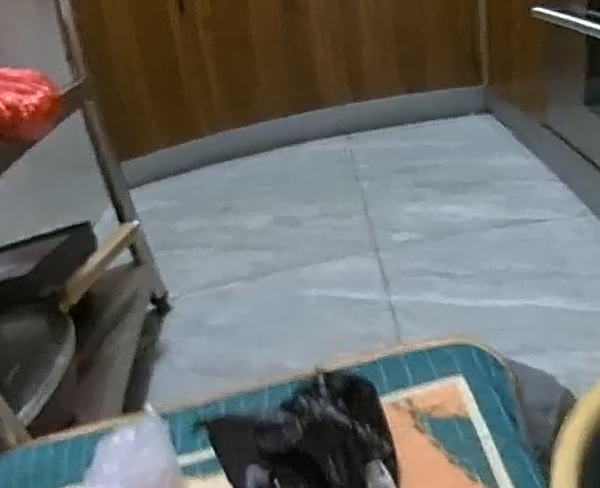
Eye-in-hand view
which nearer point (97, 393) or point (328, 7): point (97, 393)
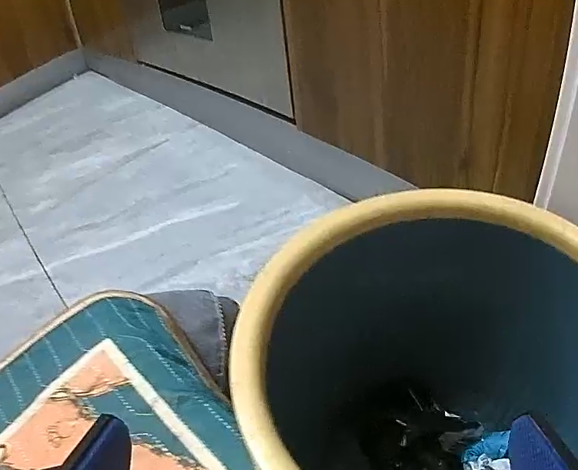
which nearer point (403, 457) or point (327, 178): point (403, 457)
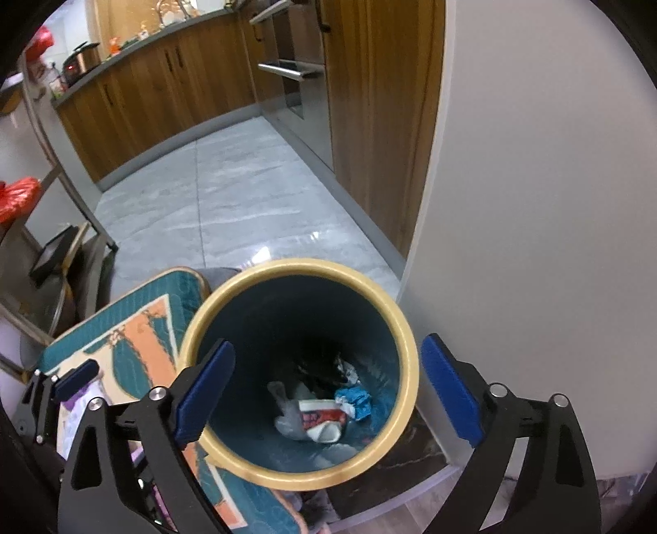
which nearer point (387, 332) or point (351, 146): point (387, 332)
